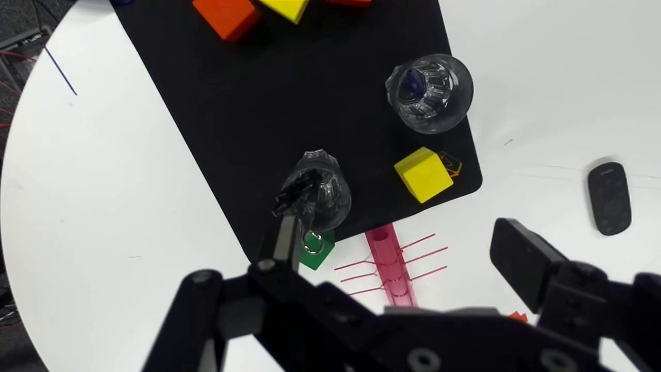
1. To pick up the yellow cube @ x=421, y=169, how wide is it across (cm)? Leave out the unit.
5.4
